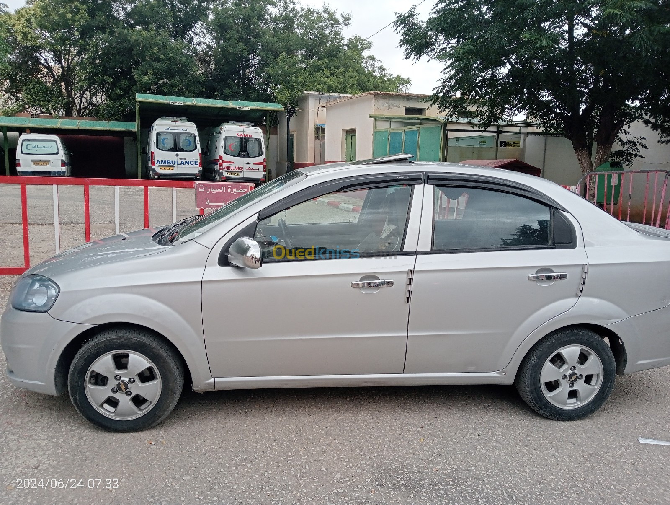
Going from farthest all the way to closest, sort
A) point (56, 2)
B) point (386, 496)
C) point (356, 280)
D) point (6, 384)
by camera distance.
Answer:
point (56, 2) > point (6, 384) > point (356, 280) > point (386, 496)

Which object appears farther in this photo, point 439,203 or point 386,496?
point 439,203

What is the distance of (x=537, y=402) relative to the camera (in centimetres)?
360

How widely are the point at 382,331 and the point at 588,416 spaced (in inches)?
62.8

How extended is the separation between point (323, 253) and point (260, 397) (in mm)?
1207

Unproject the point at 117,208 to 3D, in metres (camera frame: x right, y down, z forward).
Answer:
(-2.81, -0.57, 7.01)

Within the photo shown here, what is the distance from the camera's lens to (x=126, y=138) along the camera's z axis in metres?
27.7

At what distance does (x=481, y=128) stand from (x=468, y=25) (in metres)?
4.35

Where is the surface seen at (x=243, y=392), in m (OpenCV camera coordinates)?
(-0.67, 1.02, 3.95)

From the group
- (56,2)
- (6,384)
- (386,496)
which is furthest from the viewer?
(56,2)

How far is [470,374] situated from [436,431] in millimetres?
431

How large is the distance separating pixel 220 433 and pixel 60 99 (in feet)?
99.2

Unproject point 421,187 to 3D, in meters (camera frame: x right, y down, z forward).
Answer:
(0.57, -0.42, 3.55)

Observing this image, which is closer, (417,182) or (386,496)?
(386,496)

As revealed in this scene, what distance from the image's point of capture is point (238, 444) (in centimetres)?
325

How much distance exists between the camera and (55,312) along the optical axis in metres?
3.18

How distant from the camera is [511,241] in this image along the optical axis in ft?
11.6

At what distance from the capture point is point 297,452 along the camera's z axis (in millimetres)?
3174

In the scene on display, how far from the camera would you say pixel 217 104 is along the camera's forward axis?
2148 cm

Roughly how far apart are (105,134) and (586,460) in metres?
27.8

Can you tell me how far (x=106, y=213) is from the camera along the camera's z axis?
12820mm

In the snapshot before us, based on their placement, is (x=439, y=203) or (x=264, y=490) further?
(x=439, y=203)

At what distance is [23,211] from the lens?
6.62m
